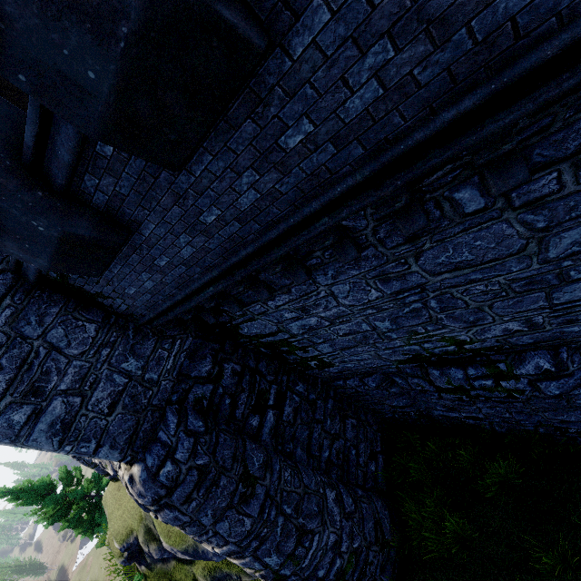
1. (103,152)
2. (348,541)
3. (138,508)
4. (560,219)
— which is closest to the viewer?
(103,152)

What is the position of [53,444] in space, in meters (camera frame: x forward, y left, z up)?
(5.64, 4.61, -2.99)

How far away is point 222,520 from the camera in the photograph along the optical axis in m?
6.46

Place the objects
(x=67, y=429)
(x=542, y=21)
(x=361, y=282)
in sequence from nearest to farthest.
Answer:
(x=542, y=21)
(x=361, y=282)
(x=67, y=429)

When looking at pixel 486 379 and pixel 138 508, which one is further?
pixel 138 508

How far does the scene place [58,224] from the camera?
3.40 meters

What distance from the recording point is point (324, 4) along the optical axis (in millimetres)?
1828

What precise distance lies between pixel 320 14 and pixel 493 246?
11.5ft

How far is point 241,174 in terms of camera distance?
9.79ft

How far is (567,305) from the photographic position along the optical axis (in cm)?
476

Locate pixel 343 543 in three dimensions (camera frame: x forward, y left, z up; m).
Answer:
(7.57, -1.38, -6.59)

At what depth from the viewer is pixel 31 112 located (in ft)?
9.10

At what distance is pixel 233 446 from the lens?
23.0 ft

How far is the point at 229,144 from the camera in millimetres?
2727

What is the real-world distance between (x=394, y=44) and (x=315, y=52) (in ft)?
1.74

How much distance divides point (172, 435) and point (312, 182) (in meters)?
6.31

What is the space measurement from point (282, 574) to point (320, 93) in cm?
966

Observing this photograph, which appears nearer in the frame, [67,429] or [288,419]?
[67,429]

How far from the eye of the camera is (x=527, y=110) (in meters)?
2.20

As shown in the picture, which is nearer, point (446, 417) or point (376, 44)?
point (376, 44)

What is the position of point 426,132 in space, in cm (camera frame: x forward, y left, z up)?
(232, -108, 126)

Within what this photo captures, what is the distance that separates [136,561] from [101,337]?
11130 millimetres

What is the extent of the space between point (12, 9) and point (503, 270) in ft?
18.3
